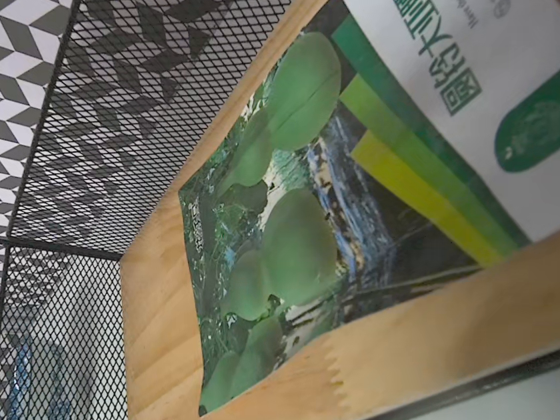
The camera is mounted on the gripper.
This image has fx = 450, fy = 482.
The distance from the camera to the point at (330, 372) is 14.6 centimetres.
The point at (386, 135) is at a depth of 13.9 centimetres.
The point at (386, 135) and the point at (507, 267) sit about 4.6 centimetres from each other.
The straight-line distance between the point at (269, 384) and the point at (457, 257) is 8.0 centimetres.
Comparing how far the point at (507, 267) and the point at (269, 384) are from the camera, the farther is the point at (269, 384).
Measured in 3D, the distance from the point at (219, 220) to the point at (330, 372) is 8.3 centimetres.
The estimated depth of the point at (449, 104) from the camera is 12.5 centimetres.
